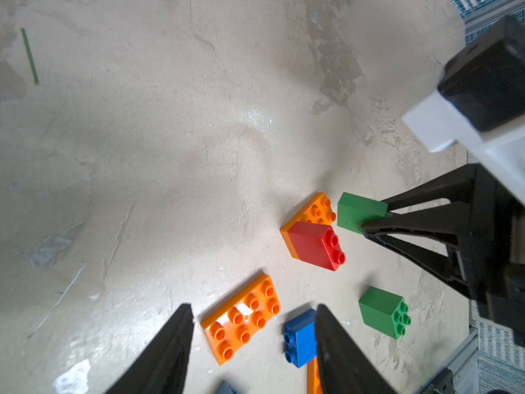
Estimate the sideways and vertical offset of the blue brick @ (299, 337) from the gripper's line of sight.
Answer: right 1.5 inches, down 4.1 inches
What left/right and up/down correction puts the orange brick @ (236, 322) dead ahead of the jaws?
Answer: left 0.6 inches, down 2.6 inches
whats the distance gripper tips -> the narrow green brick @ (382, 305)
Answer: 8.9 inches
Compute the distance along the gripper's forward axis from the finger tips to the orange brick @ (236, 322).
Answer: 1.7 inches
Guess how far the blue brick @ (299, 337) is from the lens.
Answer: 7.5 inches
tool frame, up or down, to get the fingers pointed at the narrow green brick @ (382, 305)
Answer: down
